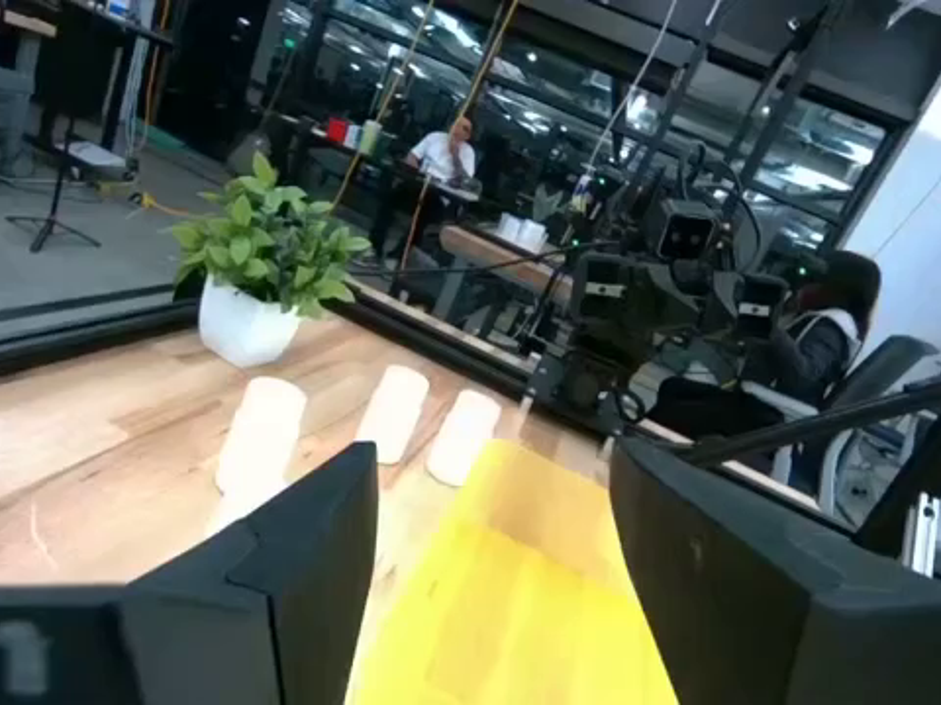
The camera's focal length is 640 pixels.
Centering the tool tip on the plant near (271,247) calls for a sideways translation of 15.2 centimeters to the left.
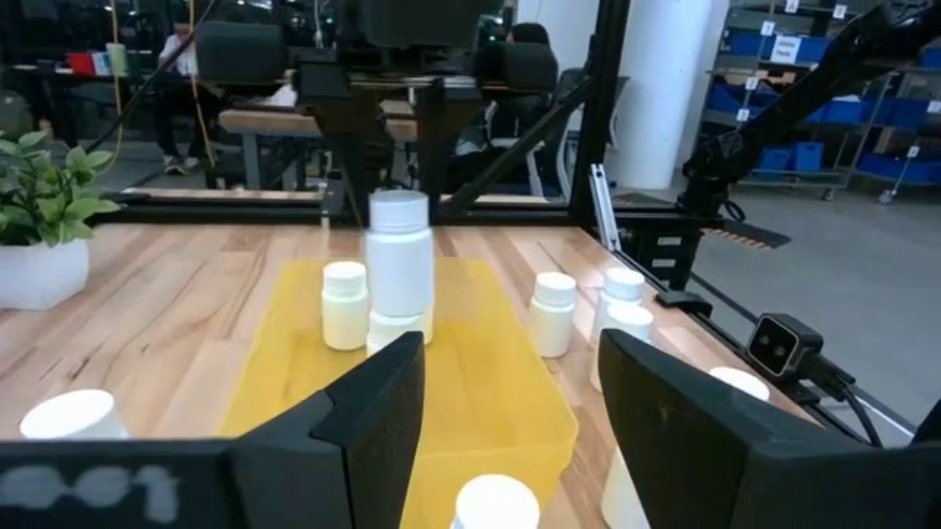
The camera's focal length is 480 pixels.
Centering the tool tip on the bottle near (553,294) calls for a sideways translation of 5.8 centimeters to the right.
